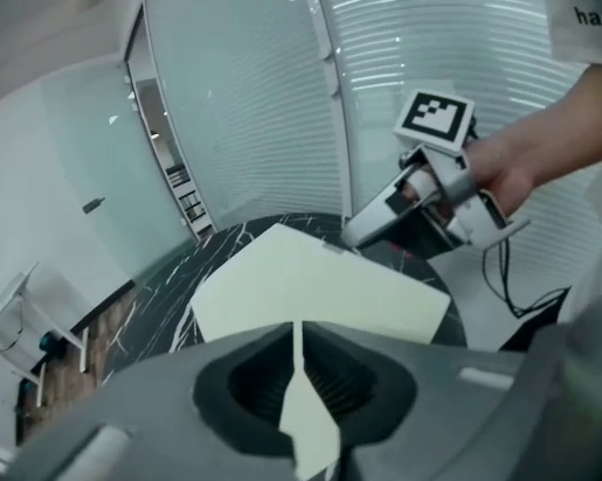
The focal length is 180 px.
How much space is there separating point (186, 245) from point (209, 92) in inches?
72.85

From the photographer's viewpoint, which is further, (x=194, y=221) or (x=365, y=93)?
(x=194, y=221)

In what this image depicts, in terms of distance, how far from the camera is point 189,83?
591 millimetres

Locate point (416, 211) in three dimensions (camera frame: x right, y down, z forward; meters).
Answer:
(0.121, -0.029, 0.166)

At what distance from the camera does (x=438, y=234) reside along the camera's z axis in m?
0.166

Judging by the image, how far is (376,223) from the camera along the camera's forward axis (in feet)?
0.547

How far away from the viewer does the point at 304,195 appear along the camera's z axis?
0.670m

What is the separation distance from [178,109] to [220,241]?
0.893m

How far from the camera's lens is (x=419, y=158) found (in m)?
0.145

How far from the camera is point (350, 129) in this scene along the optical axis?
1.415 ft

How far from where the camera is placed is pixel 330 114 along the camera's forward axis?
432mm

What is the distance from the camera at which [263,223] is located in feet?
2.112

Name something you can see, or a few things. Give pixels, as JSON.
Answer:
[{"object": "folder", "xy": [319, 290]}]

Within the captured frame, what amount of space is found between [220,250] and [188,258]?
0.122 m

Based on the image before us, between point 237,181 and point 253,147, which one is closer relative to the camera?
point 253,147

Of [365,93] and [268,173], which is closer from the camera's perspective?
[365,93]

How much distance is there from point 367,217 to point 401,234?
48 millimetres

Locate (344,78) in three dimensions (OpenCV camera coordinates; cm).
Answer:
(11.7, -41.4, 35.1)
